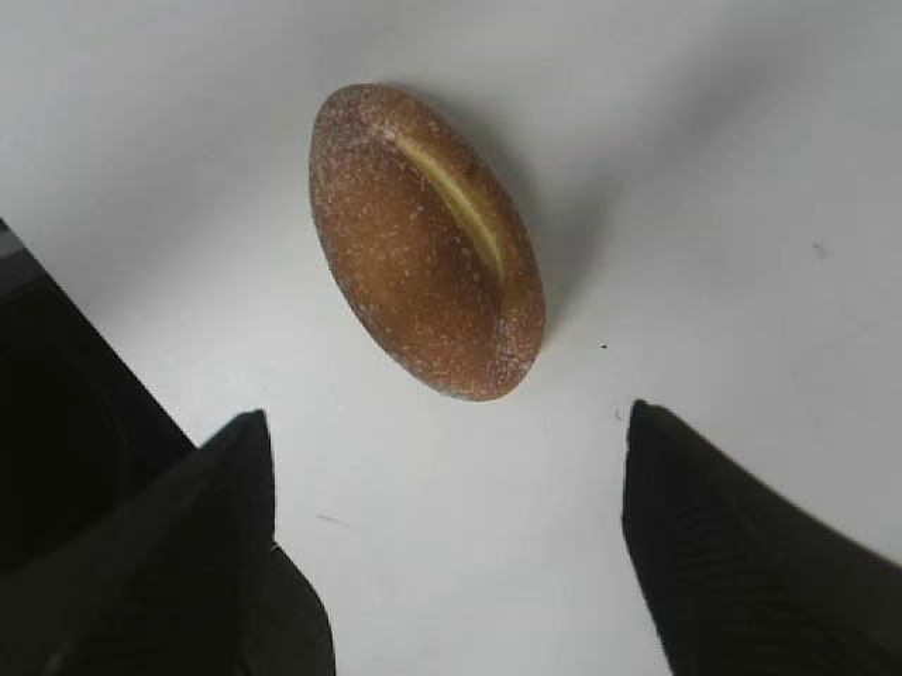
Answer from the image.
I want to know the distance between the gripper fingertips and the oval golden-brown crusty bread roll near (420,231).
Options: 10.3 centimetres | 16.1 centimetres | 6.6 centimetres
=> 10.3 centimetres
